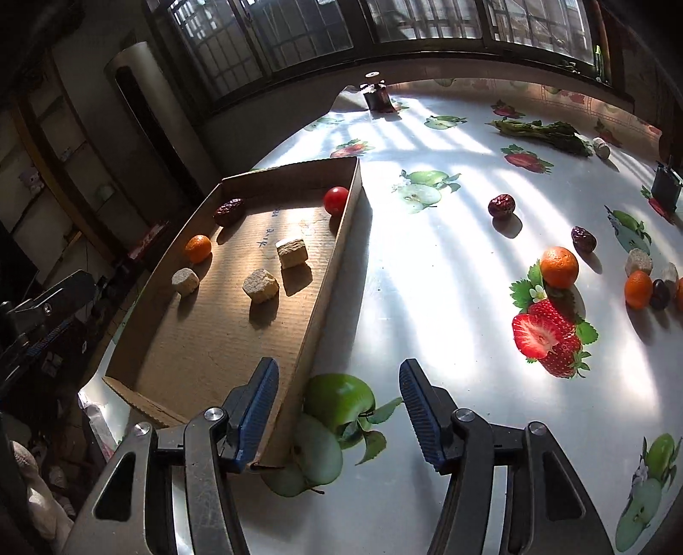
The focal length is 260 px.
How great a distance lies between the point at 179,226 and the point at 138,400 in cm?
136.8

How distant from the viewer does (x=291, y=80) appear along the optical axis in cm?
106.5

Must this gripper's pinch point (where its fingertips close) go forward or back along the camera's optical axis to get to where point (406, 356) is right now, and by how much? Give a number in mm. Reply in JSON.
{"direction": "forward", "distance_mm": 29}

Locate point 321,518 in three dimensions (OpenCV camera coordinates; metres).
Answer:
(-0.009, 0.128, 0.109)

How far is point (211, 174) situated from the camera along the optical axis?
162.8 centimetres

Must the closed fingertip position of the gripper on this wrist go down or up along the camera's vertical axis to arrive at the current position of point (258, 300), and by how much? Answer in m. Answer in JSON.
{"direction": "up", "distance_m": 0.032}

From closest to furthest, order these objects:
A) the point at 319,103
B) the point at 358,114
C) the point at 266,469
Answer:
the point at 266,469 < the point at 358,114 < the point at 319,103

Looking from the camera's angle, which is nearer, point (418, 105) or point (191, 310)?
point (191, 310)

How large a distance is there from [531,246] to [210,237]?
13.93 inches

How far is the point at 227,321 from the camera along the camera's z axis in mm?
212

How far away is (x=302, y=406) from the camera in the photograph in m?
0.156

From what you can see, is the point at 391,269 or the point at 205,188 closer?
the point at 391,269

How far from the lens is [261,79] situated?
117.5 centimetres

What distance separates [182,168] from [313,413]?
1.876 meters

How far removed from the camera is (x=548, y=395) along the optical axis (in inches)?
4.35

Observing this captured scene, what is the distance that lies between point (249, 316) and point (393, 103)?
596 mm

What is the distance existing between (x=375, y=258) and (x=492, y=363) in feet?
0.405

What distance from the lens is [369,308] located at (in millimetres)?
187

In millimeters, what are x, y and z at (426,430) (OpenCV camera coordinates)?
(29, 45, 75)

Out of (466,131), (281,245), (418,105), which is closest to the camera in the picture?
(281,245)

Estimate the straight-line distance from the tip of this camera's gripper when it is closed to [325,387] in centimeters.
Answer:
4.0

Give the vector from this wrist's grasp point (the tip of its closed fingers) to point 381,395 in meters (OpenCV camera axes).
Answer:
(0.025, 0.024, 0.018)

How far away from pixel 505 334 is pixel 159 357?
29.1 centimetres

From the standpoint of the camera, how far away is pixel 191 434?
0.062 m

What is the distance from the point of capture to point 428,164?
0.937 feet

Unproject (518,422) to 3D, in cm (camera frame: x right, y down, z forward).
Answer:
(10.3, 7.3, 11.0)

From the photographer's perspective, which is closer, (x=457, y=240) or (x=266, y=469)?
(x=266, y=469)
